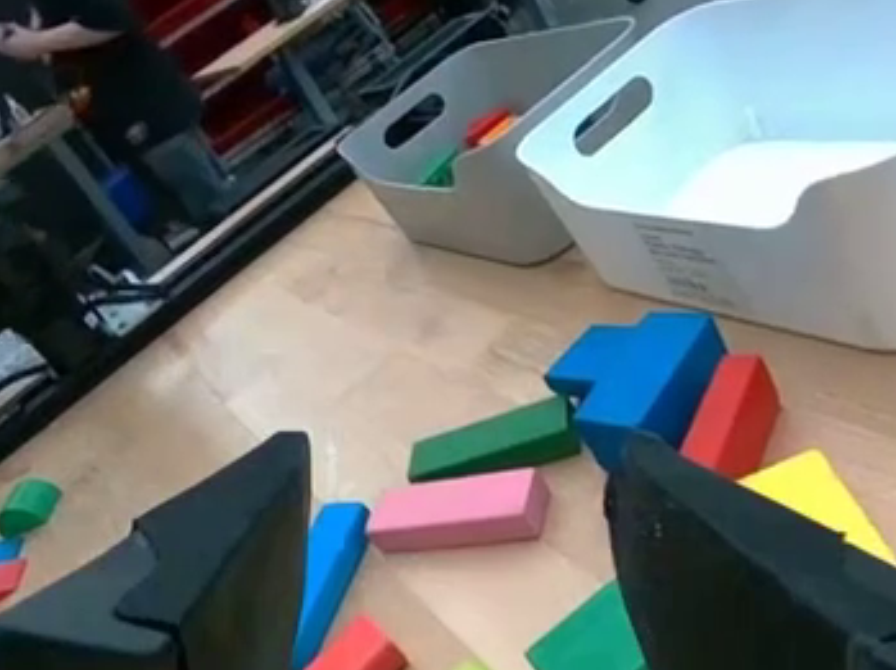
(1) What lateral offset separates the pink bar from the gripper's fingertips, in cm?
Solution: right 2
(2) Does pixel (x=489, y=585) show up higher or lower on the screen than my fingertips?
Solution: Lower.
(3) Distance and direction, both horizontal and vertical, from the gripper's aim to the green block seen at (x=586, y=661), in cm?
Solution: right 4, down 11
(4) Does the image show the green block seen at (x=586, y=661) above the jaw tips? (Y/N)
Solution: N.
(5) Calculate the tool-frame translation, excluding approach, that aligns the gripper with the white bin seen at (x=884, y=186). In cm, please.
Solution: right 14, up 1
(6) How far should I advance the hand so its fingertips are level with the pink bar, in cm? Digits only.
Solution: 18
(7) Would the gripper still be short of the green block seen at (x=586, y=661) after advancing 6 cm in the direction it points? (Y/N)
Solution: Y.
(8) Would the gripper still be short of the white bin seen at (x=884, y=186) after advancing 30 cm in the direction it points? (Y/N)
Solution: N.
